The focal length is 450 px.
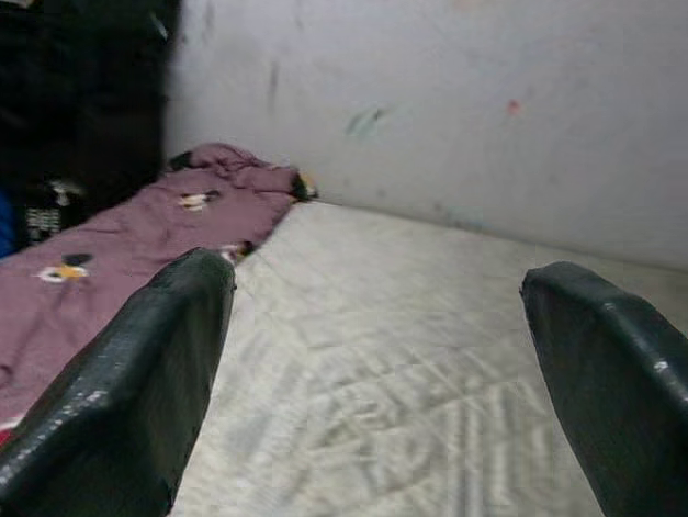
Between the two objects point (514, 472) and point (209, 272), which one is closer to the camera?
point (209, 272)

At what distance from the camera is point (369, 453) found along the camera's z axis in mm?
602

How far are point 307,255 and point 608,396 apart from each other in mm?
1065

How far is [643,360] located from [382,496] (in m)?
0.56

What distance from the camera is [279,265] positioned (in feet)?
3.48

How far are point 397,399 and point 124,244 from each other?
709mm

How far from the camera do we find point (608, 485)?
0.07 meters

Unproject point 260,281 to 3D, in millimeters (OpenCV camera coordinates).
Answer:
(-182, 50, 979)

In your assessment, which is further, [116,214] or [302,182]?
[302,182]

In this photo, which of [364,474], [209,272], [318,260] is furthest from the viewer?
[318,260]

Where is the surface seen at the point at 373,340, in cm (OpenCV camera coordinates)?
(5.6, 15.3, 83.3)

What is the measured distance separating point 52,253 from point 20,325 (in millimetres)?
274

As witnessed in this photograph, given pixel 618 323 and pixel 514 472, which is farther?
pixel 514 472

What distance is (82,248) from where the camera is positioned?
98.5cm

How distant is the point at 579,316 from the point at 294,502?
536 mm

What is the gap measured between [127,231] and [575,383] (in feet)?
3.76

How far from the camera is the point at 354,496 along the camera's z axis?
543 mm

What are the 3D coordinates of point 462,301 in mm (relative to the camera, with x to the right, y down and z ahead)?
(269, 97, 1016)

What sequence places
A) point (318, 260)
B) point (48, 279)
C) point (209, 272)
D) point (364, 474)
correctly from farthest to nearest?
1. point (318, 260)
2. point (48, 279)
3. point (364, 474)
4. point (209, 272)

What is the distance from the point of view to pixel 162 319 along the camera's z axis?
6.8cm

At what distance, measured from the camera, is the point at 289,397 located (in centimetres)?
67.5

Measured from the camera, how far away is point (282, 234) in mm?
1223

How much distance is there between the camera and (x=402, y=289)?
40.47 inches
